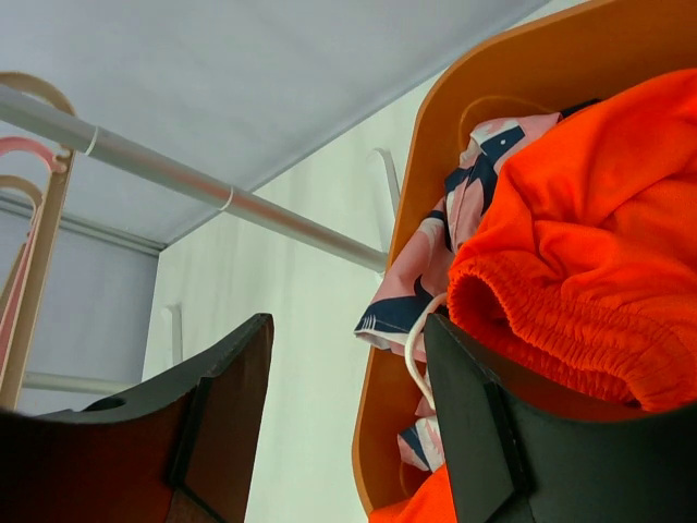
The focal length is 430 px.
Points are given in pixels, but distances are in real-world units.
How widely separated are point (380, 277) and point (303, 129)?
1.063ft

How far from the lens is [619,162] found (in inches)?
10.25

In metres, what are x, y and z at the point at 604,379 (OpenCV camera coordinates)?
(0.131, 0.059, 0.219)

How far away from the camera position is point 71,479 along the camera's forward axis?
1.93 inches

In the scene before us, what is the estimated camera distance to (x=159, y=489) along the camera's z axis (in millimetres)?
64

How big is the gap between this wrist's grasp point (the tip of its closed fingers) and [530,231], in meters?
0.167

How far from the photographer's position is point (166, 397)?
77 mm

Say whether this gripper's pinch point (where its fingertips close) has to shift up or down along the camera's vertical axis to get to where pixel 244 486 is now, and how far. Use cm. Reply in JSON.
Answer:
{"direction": "down", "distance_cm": 3.9}

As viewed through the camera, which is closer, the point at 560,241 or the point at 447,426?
the point at 447,426

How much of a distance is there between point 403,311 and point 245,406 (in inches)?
7.64

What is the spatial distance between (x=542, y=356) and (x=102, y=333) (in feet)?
3.073

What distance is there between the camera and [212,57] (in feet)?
1.909

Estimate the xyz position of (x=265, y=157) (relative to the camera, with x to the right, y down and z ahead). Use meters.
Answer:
(-0.160, -0.198, 0.778)

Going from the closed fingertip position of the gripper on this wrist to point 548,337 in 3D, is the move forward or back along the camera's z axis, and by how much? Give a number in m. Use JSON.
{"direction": "forward", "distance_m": 0.083}

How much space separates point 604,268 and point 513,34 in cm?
19.4

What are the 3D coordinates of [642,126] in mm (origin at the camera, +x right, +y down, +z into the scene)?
(178, -86, 260)

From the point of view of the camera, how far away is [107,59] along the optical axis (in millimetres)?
575

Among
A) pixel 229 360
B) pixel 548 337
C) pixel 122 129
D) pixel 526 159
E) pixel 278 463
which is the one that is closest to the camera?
pixel 229 360

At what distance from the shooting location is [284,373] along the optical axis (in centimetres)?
62.5

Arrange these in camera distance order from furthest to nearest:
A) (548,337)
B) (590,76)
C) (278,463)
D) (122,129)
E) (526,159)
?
(122,129)
(278,463)
(590,76)
(526,159)
(548,337)

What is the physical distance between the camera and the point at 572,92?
1.163ft

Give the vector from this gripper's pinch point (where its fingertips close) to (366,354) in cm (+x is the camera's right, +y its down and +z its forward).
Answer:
(1.9, 9.2, 38.7)

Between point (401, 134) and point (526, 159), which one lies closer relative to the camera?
point (526, 159)

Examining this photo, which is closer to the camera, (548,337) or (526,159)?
(548,337)

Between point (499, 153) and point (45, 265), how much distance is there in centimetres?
31.6

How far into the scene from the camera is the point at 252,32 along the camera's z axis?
0.551 metres

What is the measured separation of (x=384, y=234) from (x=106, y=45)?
0.445 meters
